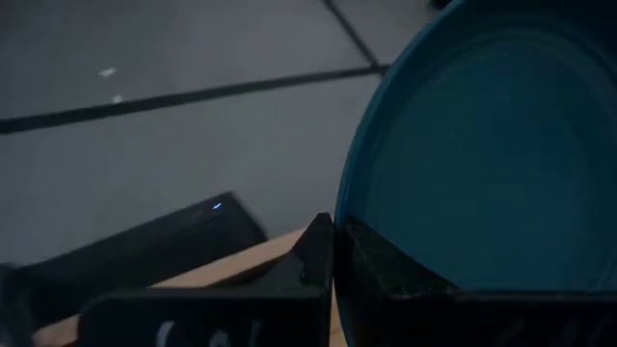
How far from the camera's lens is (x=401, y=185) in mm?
121

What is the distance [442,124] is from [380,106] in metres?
0.032

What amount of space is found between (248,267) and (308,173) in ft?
3.520

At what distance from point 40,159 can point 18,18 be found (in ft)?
2.610

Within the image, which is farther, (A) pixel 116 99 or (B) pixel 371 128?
(A) pixel 116 99

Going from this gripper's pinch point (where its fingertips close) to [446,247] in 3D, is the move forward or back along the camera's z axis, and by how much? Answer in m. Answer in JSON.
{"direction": "forward", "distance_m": 0.022}

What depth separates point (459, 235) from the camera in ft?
0.436

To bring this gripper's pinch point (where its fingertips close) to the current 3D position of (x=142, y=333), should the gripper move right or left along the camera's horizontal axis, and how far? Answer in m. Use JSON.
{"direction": "left", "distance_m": 0.029}

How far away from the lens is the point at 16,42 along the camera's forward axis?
51.88 inches

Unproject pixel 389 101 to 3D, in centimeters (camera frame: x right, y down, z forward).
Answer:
(2.8, -2.7, 11.0)

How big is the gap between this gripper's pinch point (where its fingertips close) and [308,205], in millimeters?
1169

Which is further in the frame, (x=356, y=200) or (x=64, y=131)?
(x=64, y=131)

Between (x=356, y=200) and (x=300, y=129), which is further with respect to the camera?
(x=300, y=129)

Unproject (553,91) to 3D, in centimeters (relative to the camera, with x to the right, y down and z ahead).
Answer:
(10.5, -3.7, 13.4)

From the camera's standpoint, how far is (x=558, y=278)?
5.96 inches

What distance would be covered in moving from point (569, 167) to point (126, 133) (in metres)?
1.392

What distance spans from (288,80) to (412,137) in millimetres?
1613

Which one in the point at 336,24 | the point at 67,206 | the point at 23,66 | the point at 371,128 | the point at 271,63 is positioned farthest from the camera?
the point at 336,24

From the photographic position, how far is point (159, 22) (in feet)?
5.320

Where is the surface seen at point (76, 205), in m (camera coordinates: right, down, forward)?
(-0.789, 0.097, 1.039)

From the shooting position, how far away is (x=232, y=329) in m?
0.035

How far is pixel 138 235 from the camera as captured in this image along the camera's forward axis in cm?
62.3

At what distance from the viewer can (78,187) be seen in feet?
3.515

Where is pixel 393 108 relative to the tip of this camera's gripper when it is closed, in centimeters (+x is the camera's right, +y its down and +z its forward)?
(2.0, -4.4, 0.3)

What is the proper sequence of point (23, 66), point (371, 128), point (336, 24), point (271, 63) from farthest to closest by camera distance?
1. point (336, 24)
2. point (271, 63)
3. point (23, 66)
4. point (371, 128)

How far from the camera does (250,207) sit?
1200 mm

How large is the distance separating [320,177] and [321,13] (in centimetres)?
133.9
